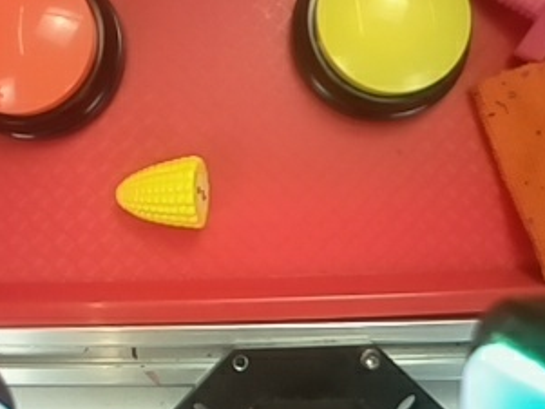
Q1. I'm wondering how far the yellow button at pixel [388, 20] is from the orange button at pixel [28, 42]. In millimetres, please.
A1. ~166 mm

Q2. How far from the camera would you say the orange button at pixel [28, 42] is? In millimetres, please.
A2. 266 mm.

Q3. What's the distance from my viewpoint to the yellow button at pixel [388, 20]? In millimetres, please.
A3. The camera is 280 mm from the yellow button at pixel [388, 20].

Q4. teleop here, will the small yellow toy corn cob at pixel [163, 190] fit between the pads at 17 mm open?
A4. No.

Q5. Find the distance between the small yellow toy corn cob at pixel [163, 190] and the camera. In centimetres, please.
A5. Depth: 27.3 cm.

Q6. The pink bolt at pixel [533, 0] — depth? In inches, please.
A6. About 11.9 in from the camera.

